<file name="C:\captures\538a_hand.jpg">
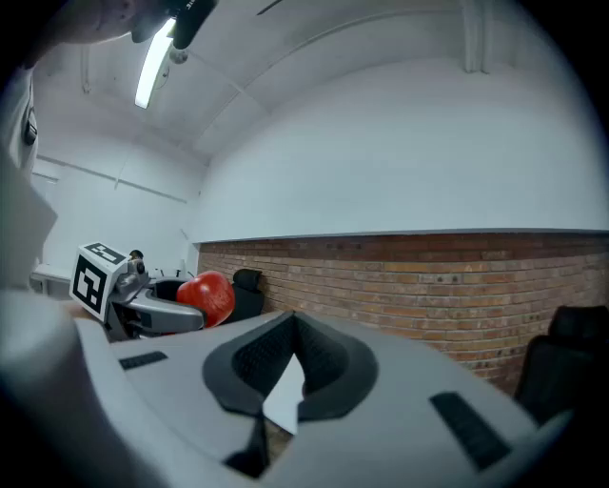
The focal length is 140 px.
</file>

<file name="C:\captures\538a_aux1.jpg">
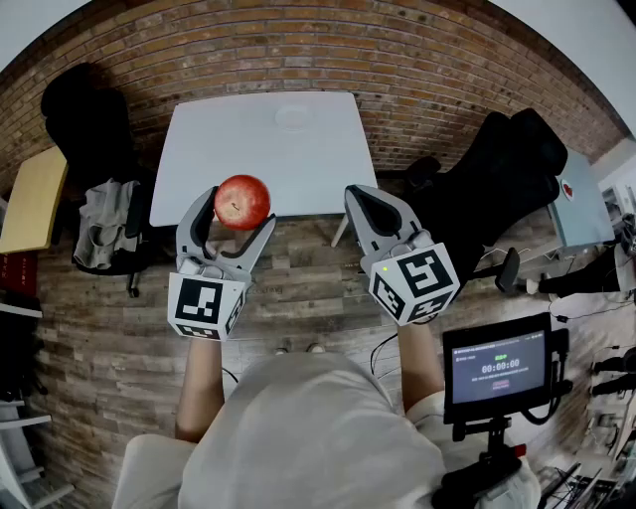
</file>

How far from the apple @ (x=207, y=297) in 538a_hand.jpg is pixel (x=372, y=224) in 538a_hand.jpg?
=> 2.3 ft.
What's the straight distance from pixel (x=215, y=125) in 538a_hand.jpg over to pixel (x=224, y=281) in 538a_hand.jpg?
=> 8.3 ft.
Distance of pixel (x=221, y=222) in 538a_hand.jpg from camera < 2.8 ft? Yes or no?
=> No.
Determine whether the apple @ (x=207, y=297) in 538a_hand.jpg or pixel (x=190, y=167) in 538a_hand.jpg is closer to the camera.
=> The apple @ (x=207, y=297) in 538a_hand.jpg.
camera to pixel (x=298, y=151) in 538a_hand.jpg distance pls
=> 3.3 ft.
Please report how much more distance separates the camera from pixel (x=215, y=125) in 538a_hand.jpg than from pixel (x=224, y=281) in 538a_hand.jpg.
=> 4.5 ft.
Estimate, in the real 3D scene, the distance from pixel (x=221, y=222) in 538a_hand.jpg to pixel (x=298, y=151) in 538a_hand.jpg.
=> 3.6 ft.
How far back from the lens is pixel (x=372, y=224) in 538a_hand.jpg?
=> 2.1 ft.
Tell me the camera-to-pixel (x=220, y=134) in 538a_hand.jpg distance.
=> 5.8 ft.
